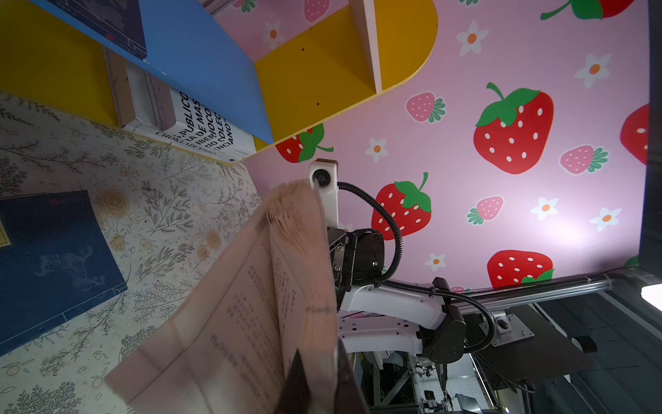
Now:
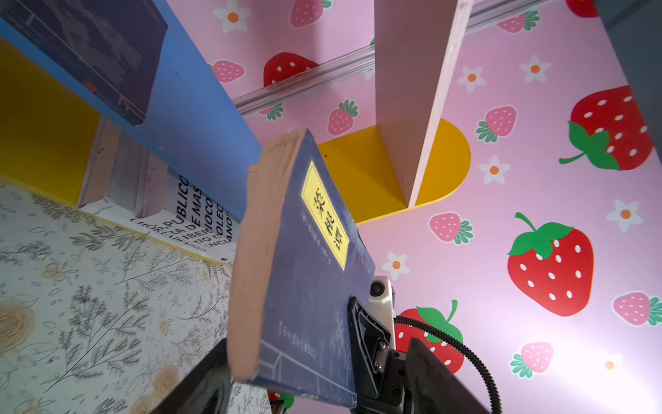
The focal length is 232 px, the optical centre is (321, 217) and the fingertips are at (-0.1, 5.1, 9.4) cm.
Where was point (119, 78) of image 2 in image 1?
[121, 23]
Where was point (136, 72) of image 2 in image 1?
[127, 13]
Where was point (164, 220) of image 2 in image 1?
[180, 130]
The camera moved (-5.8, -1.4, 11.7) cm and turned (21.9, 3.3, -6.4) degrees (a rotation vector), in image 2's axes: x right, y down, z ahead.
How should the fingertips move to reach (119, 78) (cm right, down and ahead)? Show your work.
In image 1: (121, 23)
Lens distortion: small, but non-square pixels can throw off triangulation
Depth ≈ 17.3 cm
Right of the camera ≈ -15.0 cm
Down from the camera ≈ -9.7 cm
From the fingertips = (right, down, depth) - fingertips = (-15.0, -9.7, 17.3) - (-0.1, 5.1, 9.4) = (-14.9, -14.8, 7.9) cm
Between the fingers? no
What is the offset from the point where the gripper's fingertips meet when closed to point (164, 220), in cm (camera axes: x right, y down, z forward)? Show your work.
In image 1: (180, 130)
Lens distortion: small, but non-square pixels can throw off triangulation
Depth ≈ 27.8 cm
Right of the camera = (x - centre x) × depth / focal length = (164 - 321) × 27.8 / 232 = -18.8 cm
Down from the camera = (y - centre y) × depth / focal length = (220 - 217) × 27.8 / 232 = 0.4 cm
From the fingertips = (right, down, depth) - fingertips = (-18.8, 0.4, 27.8) - (-0.1, 5.1, 9.4) = (-18.7, -4.7, 18.4) cm
Between the fingers? no
